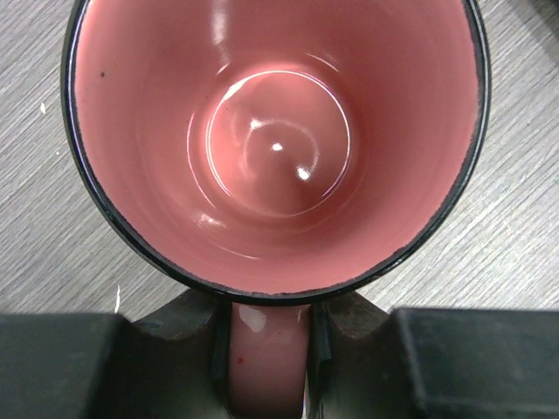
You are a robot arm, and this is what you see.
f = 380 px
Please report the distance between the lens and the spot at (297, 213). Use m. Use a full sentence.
In camera coordinates, the spot at (297, 213) has a depth of 0.127 m.
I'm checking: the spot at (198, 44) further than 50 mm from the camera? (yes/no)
yes
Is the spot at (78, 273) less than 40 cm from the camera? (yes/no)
yes
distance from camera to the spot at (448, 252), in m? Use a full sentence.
The distance between the lens and the spot at (448, 252) is 0.196 m.
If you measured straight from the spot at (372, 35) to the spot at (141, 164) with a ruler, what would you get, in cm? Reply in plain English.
Straight-line distance, the spot at (372, 35) to the spot at (141, 164): 7.0 cm.
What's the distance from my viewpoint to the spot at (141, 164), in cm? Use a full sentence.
In camera coordinates, the spot at (141, 164) has a depth of 9.8 cm.
